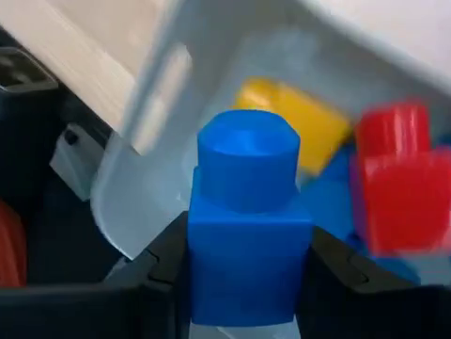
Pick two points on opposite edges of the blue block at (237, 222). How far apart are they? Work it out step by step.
Actual span ≈ 3.0 cm
Endpoints: (188, 220), (311, 226)
Apparent span = sqrt((311 - 188)^2 + (226 - 220)^2) = 123 px
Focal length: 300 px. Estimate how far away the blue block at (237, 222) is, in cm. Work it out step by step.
Depth = focal length * actual span / apparent span = 300 * 3.0 / 123 = 7.3 cm
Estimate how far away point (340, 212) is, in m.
0.152
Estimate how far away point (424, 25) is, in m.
0.145
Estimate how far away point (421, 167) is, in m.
0.121
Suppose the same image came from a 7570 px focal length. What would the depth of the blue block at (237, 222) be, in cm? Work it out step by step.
Depth = focal length * actual span / apparent span = 7570 * 3.0 / 123 = 184.6 cm
